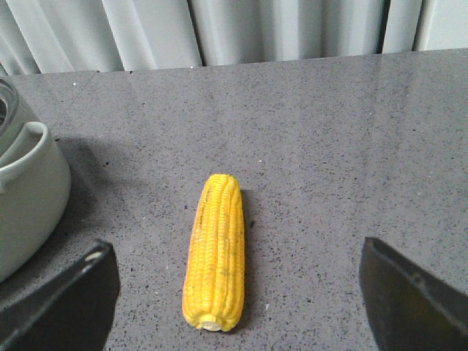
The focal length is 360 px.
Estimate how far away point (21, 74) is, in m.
0.714
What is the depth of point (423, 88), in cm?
50.3
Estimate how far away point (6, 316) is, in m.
0.076
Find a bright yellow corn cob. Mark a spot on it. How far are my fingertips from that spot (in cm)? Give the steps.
Where the fingertips would meet: at (238, 265), depth ≈ 11.7 cm
Bright yellow corn cob: at (213, 287), depth ≈ 27.7 cm
Forward = object depth − fingertip depth = 27.7 − 11.7 = 16.0 cm
Right of the fingertips ≈ -1.8 cm
Down from the fingertips ≈ 6.0 cm
Total distance = √(forward² + right² + down²) = √(16.0² + (-1.8)² + 6.0²) = 17.2 cm
